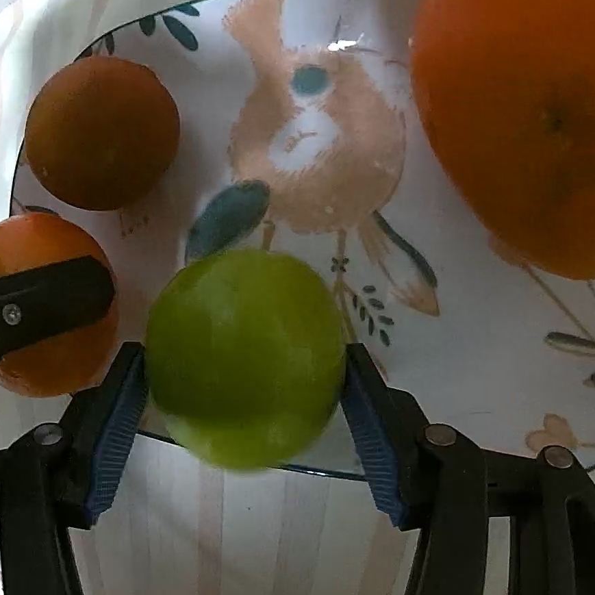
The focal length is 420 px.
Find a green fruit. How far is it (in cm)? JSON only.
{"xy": [246, 330], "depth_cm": 9.1}
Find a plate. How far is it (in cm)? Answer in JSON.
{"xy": [307, 154], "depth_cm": 13.9}
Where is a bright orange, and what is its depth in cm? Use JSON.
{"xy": [565, 83], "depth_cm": 5.0}
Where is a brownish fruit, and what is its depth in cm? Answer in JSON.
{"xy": [101, 135], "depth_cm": 12.1}
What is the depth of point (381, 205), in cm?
12.9
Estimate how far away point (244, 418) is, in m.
0.09
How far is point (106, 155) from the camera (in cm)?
12.3
